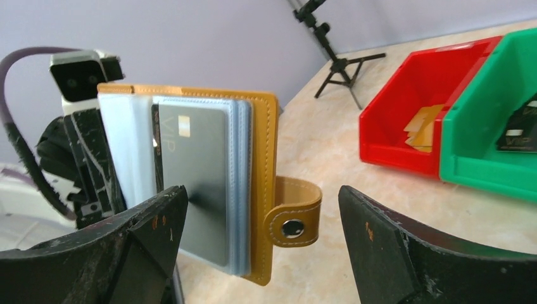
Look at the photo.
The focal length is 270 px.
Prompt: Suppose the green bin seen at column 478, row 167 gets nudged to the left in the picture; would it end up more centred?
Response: yes

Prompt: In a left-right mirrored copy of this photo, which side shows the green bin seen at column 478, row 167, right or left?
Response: left

